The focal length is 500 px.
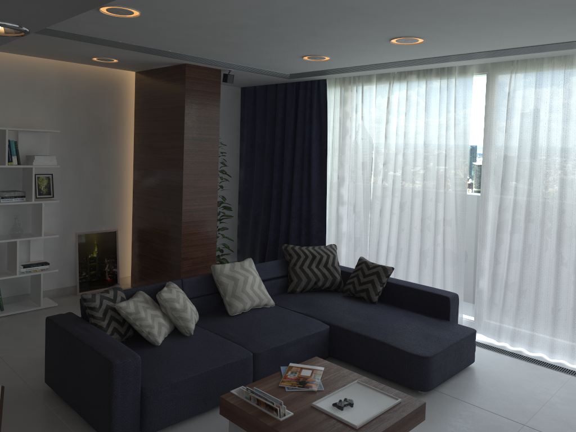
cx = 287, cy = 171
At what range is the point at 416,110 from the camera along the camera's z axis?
514cm

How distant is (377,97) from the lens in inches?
216

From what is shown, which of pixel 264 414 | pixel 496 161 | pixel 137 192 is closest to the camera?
pixel 264 414

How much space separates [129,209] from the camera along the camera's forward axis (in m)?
6.00

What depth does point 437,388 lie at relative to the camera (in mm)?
3616

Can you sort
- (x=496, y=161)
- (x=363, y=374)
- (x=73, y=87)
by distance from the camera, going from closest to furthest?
(x=363, y=374) → (x=496, y=161) → (x=73, y=87)

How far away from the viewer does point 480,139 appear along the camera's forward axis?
479 centimetres

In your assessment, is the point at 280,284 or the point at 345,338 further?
the point at 280,284

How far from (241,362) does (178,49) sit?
8.77 ft

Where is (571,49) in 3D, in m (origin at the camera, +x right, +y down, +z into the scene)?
(2.20, -0.95, 3.86)

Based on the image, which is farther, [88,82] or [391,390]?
[88,82]

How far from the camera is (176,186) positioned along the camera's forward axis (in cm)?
523

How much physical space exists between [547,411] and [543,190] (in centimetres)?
177

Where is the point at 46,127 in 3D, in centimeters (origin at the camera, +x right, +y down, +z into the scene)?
(-256, -46, 527)

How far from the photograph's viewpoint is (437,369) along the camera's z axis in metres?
3.55

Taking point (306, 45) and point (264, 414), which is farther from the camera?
point (306, 45)

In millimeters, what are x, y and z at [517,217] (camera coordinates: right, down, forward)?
(2038, 412, 4418)

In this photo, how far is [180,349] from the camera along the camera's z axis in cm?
337

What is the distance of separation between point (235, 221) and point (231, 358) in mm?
3793

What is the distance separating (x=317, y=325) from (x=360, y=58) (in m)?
2.36

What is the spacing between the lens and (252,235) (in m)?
6.83

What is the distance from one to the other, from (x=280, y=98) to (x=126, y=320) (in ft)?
12.2

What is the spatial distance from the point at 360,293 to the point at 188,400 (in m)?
2.04
